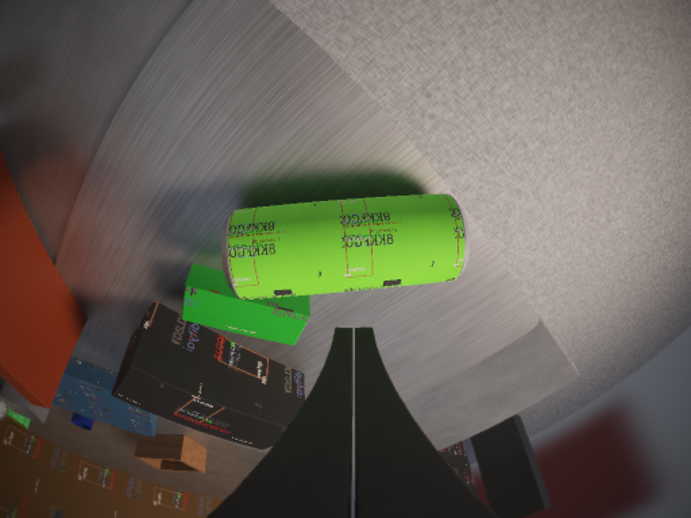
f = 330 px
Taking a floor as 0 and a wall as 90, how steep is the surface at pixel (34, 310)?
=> ~90°
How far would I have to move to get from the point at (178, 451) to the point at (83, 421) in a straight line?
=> ~17 cm
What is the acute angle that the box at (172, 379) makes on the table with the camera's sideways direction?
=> ~45°
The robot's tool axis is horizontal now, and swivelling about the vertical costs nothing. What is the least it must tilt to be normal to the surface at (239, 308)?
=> ~89°
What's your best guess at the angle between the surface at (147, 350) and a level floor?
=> ~90°
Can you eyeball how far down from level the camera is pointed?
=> ~50°
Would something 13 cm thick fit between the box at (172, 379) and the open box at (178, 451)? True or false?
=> true
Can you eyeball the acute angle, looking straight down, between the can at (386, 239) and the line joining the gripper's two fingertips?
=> ~1°
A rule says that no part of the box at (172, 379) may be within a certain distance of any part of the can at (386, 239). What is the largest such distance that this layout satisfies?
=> ~9 cm
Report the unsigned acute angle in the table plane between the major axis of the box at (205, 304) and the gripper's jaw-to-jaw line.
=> ~25°
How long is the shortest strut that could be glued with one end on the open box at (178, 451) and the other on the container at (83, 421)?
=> ~8 cm
